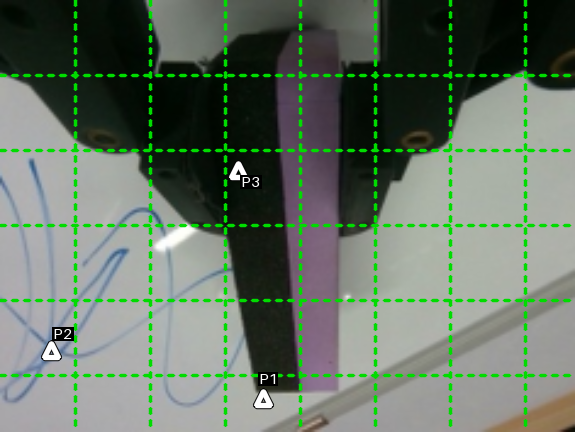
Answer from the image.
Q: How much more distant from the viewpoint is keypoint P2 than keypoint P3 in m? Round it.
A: It's 0.10 meters deeper.
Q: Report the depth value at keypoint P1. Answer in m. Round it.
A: 0.21 meters.
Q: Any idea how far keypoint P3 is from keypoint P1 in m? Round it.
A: Straight line: 0.17 meters.
